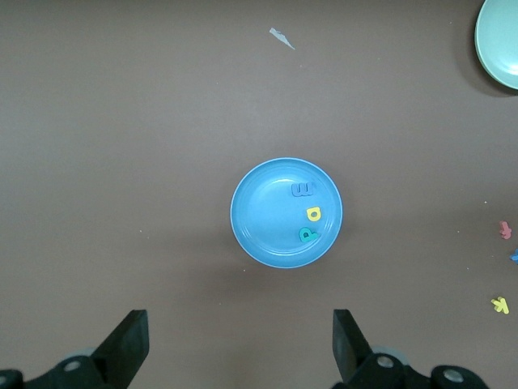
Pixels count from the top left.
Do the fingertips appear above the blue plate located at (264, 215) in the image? Nope.
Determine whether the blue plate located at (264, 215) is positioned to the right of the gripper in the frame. Yep
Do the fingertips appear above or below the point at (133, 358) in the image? The fingertips appear above the point at (133, 358) in the image.
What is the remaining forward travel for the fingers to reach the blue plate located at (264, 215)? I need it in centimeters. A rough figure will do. 41 cm from the fingertips.
